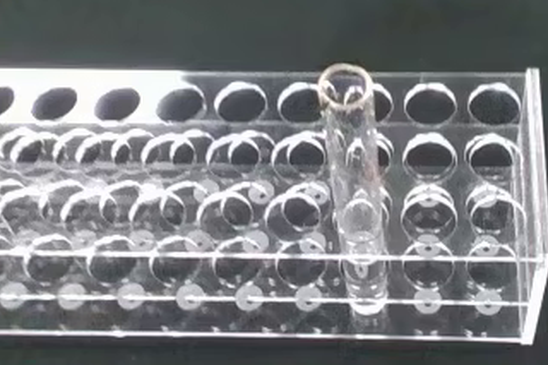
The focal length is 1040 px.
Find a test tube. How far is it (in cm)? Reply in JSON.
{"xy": [348, 95], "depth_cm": 30.6}
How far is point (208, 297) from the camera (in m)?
0.412
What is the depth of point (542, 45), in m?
0.496
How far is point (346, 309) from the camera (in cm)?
41.6
